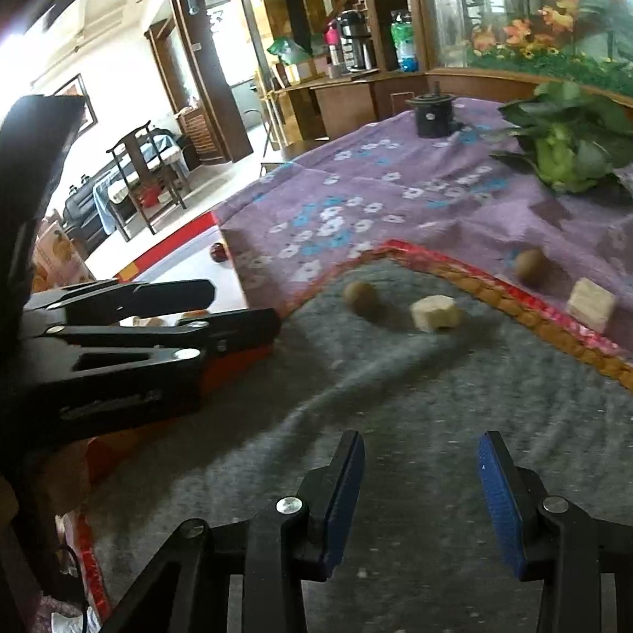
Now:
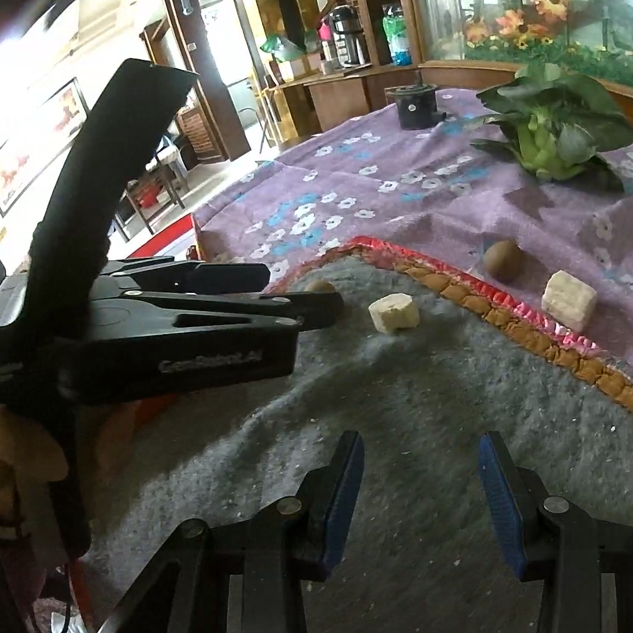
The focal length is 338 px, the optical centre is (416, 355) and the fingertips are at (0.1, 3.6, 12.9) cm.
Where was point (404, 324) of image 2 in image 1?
[446, 323]
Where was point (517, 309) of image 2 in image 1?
[547, 312]
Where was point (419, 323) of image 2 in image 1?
[460, 323]
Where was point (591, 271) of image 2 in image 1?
[611, 279]
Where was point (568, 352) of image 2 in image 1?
[592, 351]
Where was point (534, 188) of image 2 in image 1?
[552, 200]
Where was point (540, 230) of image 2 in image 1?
[564, 240]
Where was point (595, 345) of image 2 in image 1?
[616, 345]
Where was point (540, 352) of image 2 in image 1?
[569, 351]
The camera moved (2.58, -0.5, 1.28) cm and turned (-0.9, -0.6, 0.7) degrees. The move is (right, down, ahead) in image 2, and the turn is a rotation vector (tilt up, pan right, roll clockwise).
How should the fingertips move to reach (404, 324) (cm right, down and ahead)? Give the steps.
Match in image 1: (446, 323)
Lens distortion: small
With the camera's turn undone = (446, 323) rotated by (0.9, 0.6, -0.7) degrees = (449, 317)
Shift in x = 449 - 404 = 45 px
Pixels from centre = 449 - 416 = 33 px
Depth = (focal length * move right - pixels from centre * move ahead) / shift = (338 * 2.58 - 33 * 1.28) / 45 = (872.04 - 42.24) / 45 = 829.8 / 45 = 18.4 cm
Right of the camera = (x - centre x) * depth / focal length = (404 - 416) * 18.4 / 338 = -0.7 cm
Down from the camera = (y - centre y) * depth / focal length = (324 - 355) * 18.4 / 338 = -1.7 cm
Offset = (right, down, depth) - fingertips = (-0.7, -1.7, 18.4) - (0.1, 3.6, 12.9) = (-0.8, -5.3, 5.5) cm
If I closed now, would that point be between the fingertips? no
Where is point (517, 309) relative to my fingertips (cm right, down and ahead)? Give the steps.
Match in image 1: (547, 312)
Lens distortion: too large to triangulate
Depth by eye ~ 18.5 cm
Right of the camera ~ 5.8 cm
Down from the camera ~ -2.6 cm
Offset = (right, down, depth) - fingertips = (5.8, -2.6, 18.5) - (0.1, 3.6, 12.9) = (5.7, -6.2, 5.6) cm
If I closed now, would that point be between the fingertips? no
